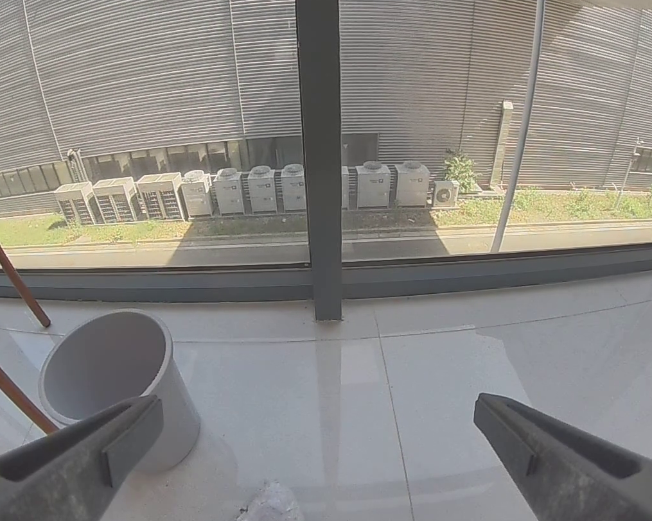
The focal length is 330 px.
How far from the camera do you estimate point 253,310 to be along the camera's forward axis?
85.1 centimetres

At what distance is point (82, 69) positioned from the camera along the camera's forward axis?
23.22 inches

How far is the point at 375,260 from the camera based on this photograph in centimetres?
90.6

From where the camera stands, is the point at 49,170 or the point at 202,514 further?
the point at 49,170

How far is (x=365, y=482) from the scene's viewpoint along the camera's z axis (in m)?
0.51

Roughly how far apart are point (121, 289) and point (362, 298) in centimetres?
66.4

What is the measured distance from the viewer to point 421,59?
61.9cm

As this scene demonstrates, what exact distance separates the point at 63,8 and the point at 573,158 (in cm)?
131.5

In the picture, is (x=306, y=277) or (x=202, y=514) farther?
(x=306, y=277)

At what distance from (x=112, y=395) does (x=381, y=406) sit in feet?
1.71

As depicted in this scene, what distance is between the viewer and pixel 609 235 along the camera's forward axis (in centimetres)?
89.2

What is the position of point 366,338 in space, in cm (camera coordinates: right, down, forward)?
(9.3, 18.1, 76.5)

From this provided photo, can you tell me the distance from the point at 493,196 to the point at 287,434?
0.75 meters

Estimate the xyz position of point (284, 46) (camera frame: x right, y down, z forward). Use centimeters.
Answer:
(-8.5, -43.8, 60.5)

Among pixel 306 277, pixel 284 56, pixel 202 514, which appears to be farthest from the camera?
pixel 306 277

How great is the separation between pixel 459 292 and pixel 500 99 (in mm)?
500

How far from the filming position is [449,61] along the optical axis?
2.034ft

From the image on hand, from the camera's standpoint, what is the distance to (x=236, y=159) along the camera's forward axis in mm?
756

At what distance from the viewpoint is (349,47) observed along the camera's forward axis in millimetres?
602

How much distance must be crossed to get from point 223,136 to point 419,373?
682 millimetres

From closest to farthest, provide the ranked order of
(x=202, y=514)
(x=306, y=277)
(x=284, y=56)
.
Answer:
(x=202, y=514), (x=284, y=56), (x=306, y=277)

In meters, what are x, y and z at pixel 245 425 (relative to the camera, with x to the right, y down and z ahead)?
(-0.152, 0.318, 0.599)
